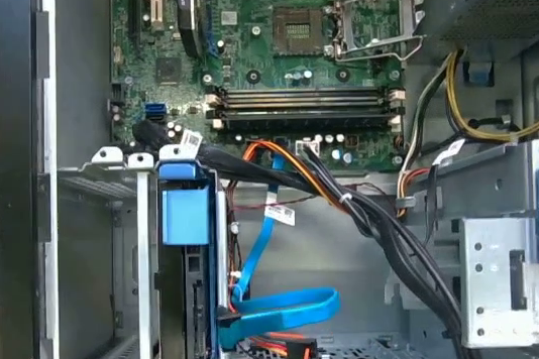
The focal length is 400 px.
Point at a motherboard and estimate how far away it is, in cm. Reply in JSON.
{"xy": [230, 63], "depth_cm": 33.5}
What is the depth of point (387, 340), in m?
0.345
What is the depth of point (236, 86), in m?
0.335
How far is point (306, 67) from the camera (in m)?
0.335
